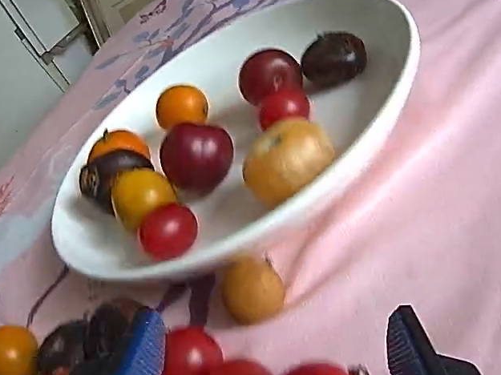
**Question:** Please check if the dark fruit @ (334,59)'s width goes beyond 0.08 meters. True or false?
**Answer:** False

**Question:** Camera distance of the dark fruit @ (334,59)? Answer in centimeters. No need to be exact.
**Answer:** 28 centimeters

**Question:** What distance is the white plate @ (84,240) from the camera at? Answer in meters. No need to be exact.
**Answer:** 0.28 meters

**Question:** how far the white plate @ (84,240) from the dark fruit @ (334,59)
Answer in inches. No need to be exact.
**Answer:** 7 inches

